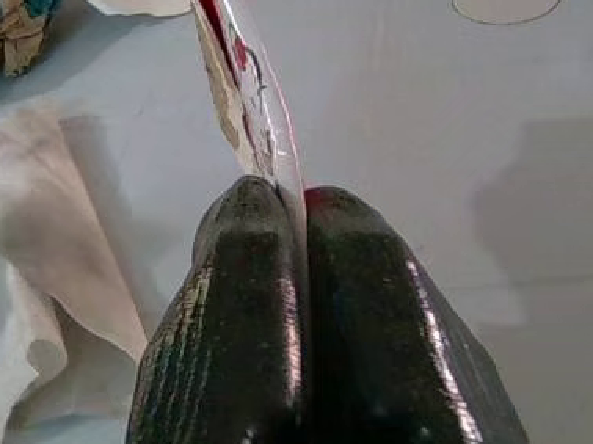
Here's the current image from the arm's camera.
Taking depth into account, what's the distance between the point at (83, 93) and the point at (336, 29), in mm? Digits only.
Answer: 132
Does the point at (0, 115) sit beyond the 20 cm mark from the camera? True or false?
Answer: true
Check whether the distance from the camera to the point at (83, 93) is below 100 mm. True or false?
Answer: false
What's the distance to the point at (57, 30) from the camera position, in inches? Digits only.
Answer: 14.2
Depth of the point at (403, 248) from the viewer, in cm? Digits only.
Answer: 7.6
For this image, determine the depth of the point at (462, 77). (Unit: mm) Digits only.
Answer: 272
